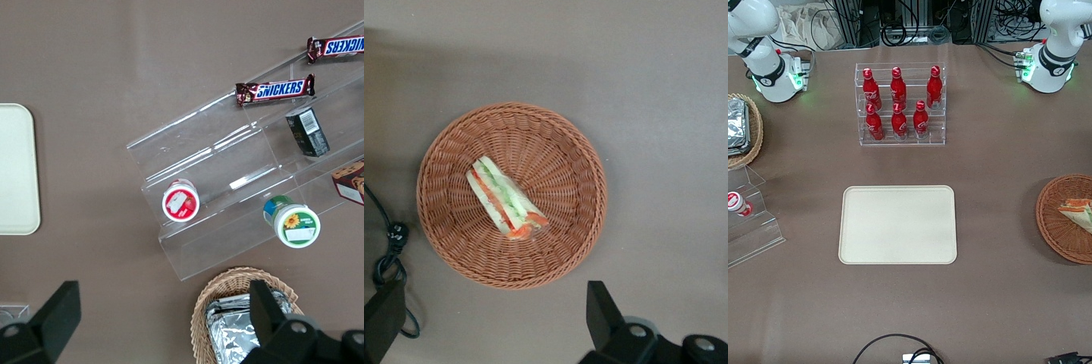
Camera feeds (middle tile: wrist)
what is distance of pixel x=497, y=198 to the camera
[m] Reply in plain English.

Close to 0.432m.

Does pixel x=608, y=150 appear closer to the camera than the sandwich at x=505, y=196 in this picture? Yes or no?

no

How far is it from the sandwich at x=505, y=196 over to the basket at x=443, y=230 (m)? Reply in plain English.

That's roughly 0.143m.

Work out how far the basket at x=443, y=230 is from the camera's viewpoint. [m] Reply in plain English.

The camera is 0.496m from the basket at x=443, y=230.

Which one is less deep in the scene, pixel x=405, y=118 or pixel x=686, y=357? Reply in plain English.

The nearer one is pixel x=686, y=357.

camera to pixel x=605, y=224 distance pls
[m] Reply in plain English.

Roughly 0.538m.

